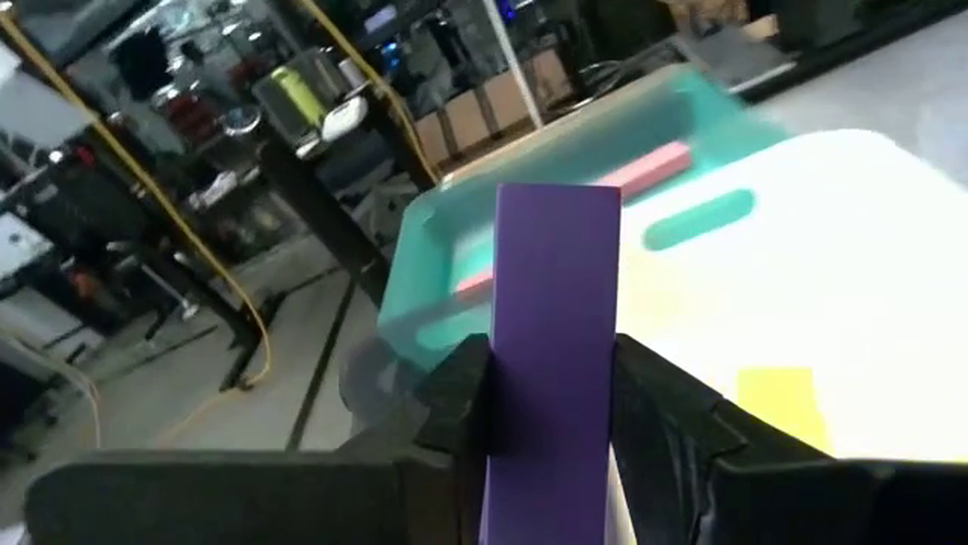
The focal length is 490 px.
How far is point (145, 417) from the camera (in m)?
2.52
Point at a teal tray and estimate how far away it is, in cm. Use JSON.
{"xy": [456, 244], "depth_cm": 46.4}
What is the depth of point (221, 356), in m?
2.60
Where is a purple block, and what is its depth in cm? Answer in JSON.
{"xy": [555, 356], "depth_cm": 9.5}
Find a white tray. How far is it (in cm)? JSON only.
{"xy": [847, 244], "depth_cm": 23.9}
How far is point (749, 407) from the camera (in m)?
0.19
